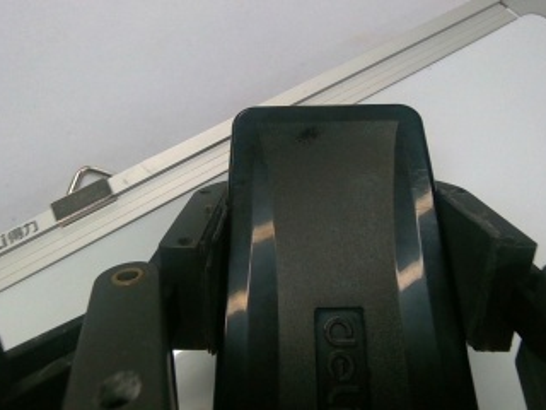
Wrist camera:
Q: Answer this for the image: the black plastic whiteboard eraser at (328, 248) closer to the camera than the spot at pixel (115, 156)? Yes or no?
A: yes
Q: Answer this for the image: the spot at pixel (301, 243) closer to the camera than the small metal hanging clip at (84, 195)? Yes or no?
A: yes
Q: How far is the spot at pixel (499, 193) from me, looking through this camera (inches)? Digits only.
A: 4.4
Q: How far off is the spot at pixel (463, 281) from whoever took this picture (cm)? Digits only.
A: 7.2
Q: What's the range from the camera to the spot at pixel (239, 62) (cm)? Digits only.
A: 15.4
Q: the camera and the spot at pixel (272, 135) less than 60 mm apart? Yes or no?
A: no
